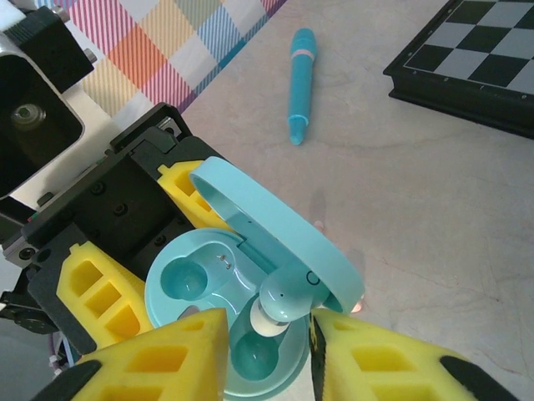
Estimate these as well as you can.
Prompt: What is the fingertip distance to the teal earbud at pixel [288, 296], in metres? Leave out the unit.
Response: 0.014

